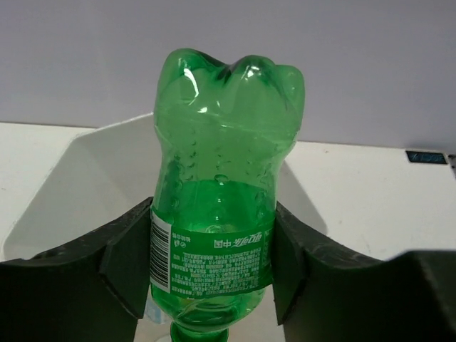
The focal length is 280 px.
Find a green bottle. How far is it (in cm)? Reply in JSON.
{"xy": [217, 214], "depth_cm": 10.9}
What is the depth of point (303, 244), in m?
0.085
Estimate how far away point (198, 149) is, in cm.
10.9
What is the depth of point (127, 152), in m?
0.246
